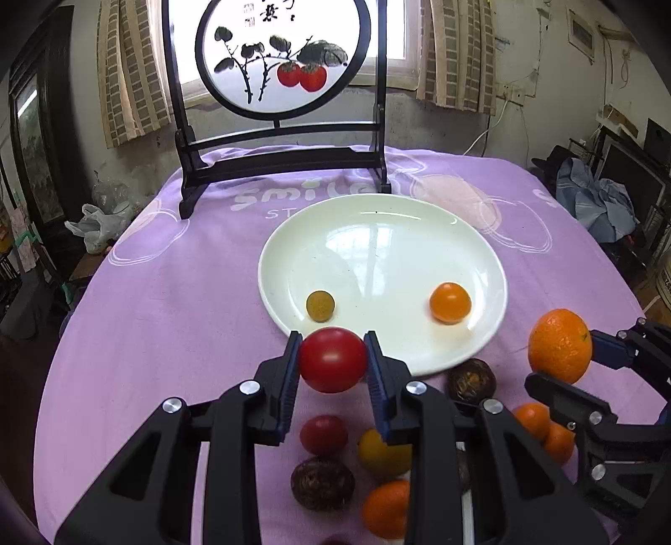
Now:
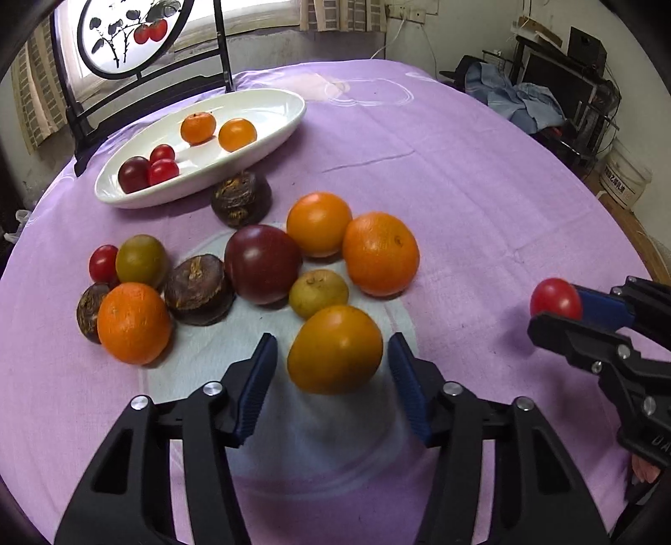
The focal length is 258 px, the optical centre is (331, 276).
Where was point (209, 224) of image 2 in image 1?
hidden
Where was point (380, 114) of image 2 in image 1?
[536, 267]
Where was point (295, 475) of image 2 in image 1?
out of view
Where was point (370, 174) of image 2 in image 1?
hidden
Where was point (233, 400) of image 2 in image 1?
on the gripper
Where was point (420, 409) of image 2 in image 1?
on the gripper
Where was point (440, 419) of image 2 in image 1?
on the gripper
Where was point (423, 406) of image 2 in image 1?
on the gripper
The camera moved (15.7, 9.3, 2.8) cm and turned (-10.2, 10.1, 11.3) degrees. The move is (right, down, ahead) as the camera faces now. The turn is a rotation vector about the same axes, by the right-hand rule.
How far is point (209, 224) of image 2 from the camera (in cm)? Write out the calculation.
Match in image 1: hidden, so can't triangulate
Estimated depth ≈ 17.4 cm
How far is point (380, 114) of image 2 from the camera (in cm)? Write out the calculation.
Match in image 1: (536, 267)
Lens distortion: too large to triangulate
Estimated depth ≈ 28.1 cm
